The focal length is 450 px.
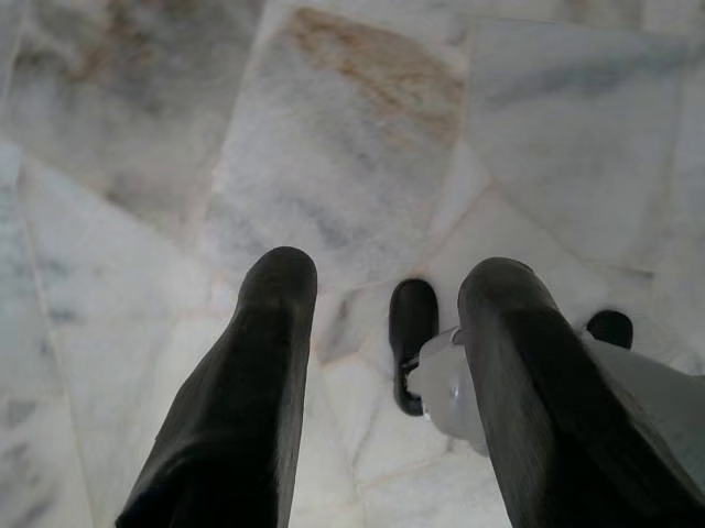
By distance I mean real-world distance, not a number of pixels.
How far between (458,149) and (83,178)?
1.783 feet

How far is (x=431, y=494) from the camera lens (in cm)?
65.8

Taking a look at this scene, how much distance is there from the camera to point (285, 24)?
624 mm

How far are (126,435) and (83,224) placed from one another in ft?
1.053

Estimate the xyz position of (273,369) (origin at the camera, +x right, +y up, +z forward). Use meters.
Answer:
(-0.011, -0.015, 0.063)

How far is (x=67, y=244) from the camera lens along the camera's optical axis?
653mm

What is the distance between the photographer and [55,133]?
64.1 cm

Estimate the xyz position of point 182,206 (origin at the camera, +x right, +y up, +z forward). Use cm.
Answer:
(-24.7, 8.5, 64.4)

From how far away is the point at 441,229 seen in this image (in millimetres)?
637

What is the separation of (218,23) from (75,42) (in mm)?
206

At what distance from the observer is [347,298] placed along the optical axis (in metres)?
0.644

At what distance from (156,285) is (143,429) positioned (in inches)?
8.68

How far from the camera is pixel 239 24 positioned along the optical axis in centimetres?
62.4

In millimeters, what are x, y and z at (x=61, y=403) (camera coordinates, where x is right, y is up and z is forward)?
(-441, -209, 671)

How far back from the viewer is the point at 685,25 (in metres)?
0.631

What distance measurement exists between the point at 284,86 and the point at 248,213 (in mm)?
188

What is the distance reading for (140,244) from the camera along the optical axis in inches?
25.57

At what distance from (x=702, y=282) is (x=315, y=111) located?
616mm
